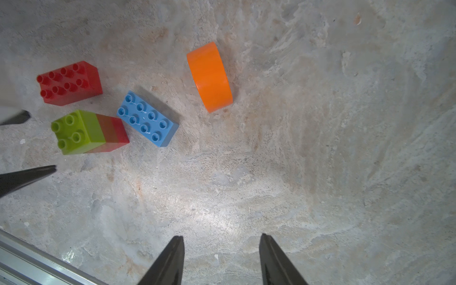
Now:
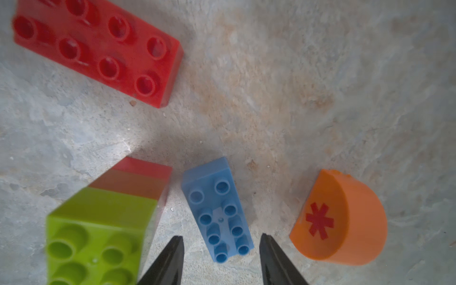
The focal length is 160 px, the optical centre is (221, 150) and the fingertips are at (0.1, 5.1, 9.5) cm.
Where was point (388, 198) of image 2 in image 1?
[252, 39]
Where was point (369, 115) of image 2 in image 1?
[191, 15]
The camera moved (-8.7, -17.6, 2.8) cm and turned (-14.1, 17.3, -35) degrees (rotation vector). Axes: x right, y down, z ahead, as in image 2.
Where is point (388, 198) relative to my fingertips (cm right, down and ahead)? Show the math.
Match in image 1: (252, 39)
Lens distortion: small
With the camera's turn undone = (252, 39) rotated by (14.1, -17.3, 35) degrees = (285, 15)
Disparity in y = 15 - 198 = -183 px
Pixels from centre = 15 - 150 = -135 px
Depth = (focal length × move down - pixels from centre × move ahead) / disparity = (160 × (-17.6) - (-135) × 2.8) / (-183) = (-2816 - (-378)) / (-183) = -2438 / (-183) = 13.3 cm
Right of the camera ≈ 14.0 cm
Down from the camera ≈ 3.7 cm
From the fingertips = (right, down, depth) - fingertips = (14.0, 3.7, 13.3) - (0.1, 5.1, 9.5) = (13.9, -1.4, 3.8) cm
Would closing now pinch that exact spot? no
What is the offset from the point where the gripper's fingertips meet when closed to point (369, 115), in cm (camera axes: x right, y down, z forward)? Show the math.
Match in image 1: (191, 15)
Lens distortion: small
With the camera's turn undone = (191, 15) rotated by (14.1, -17.3, 35) degrees = (253, -81)
Disparity in y = -81 - 115 = -196 px
Pixels from centre = -81 - 150 = -231 px
Depth = (focal length × move down - pixels from centre × move ahead) / disparity = (160 × (-17.6) - (-231) × 2.8) / (-196) = (-2816 - (-646.8)) / (-196) = -2169.2 / (-196) = 11.1 cm
Right of the camera = (x - centre x) × depth / focal length = (369 - 221) × 11.1 / 160 = 10.3 cm
Down from the camera = (y - centre y) × depth / focal length = (115 - 150) × 11.1 / 160 = -2.4 cm
From the fingertips = (right, down, depth) - fingertips = (10.3, -2.4, 11.1) - (0.1, 5.1, 9.5) = (10.2, -7.5, 1.6) cm
Would closing now pinch that exact spot? no
